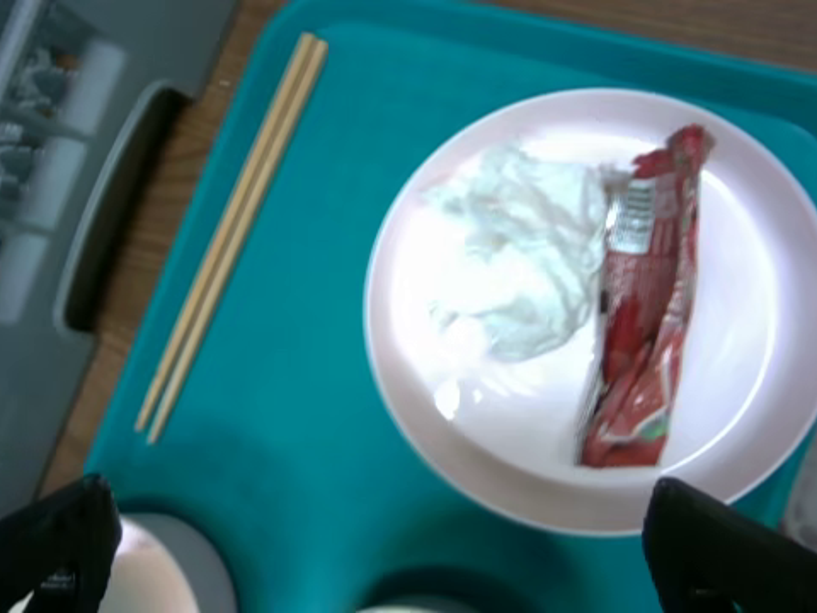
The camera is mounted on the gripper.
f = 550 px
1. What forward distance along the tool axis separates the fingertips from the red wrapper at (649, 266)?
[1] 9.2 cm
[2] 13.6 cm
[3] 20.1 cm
2
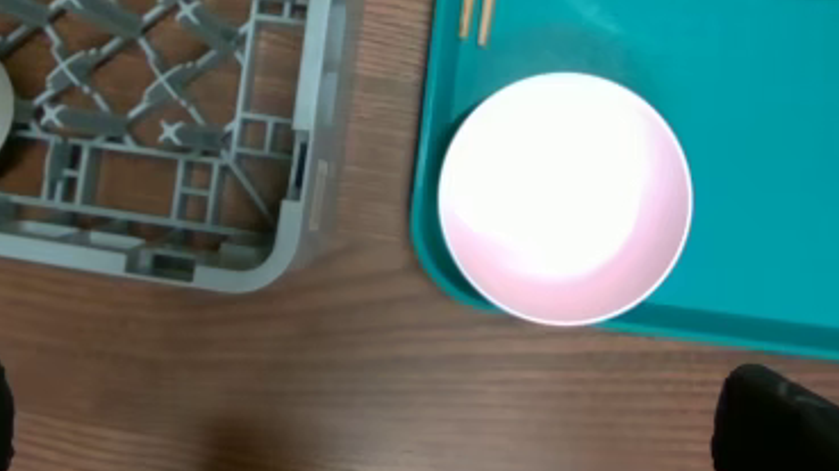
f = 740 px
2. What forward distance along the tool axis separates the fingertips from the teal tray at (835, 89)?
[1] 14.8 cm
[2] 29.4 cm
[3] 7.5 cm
2
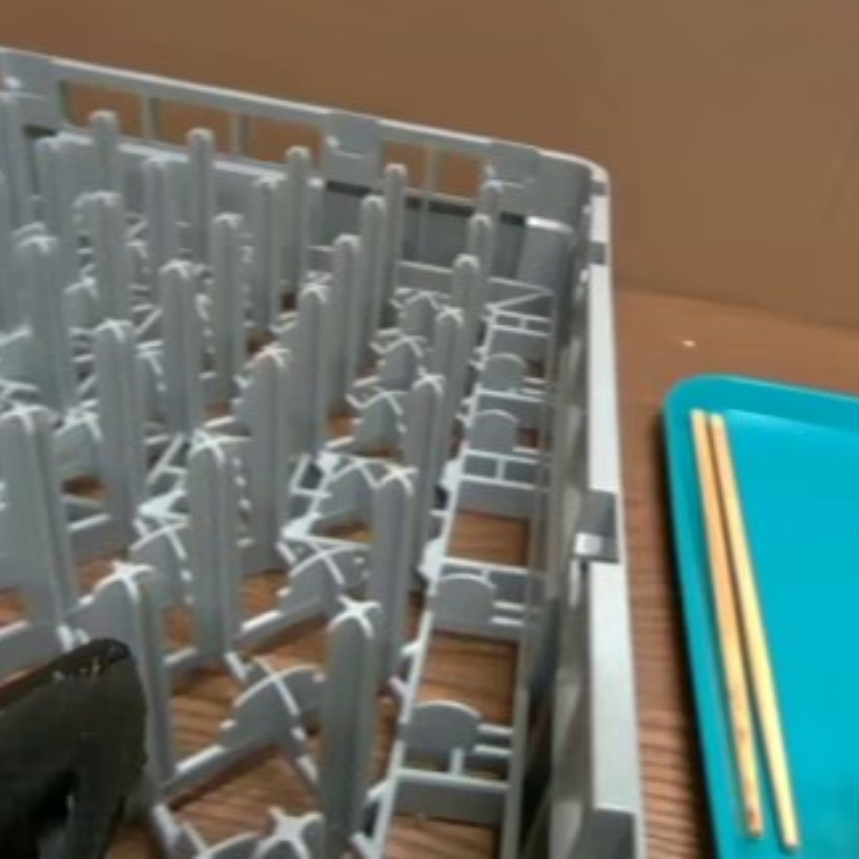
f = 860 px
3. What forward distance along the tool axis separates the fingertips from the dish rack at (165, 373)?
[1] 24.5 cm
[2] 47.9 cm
1
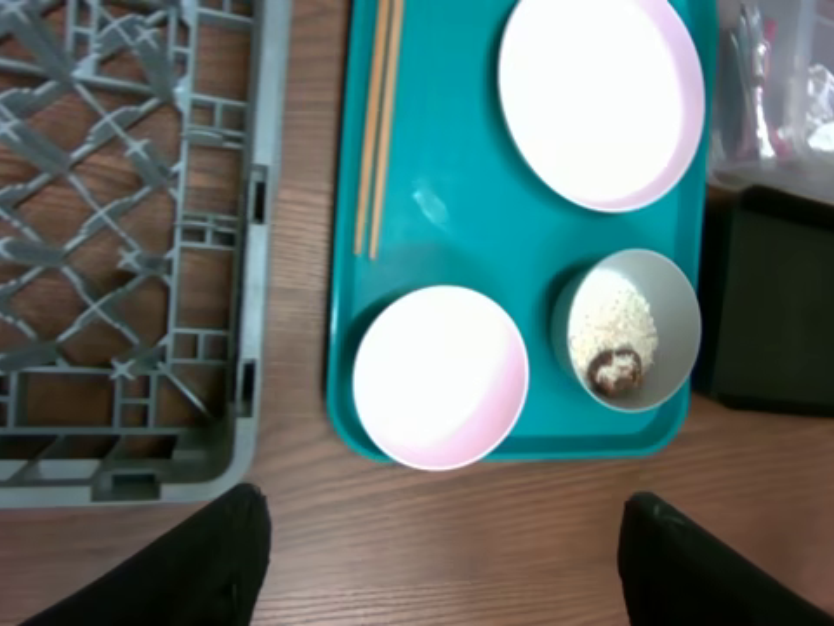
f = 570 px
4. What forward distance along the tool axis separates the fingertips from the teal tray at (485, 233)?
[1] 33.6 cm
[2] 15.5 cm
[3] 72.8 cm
1
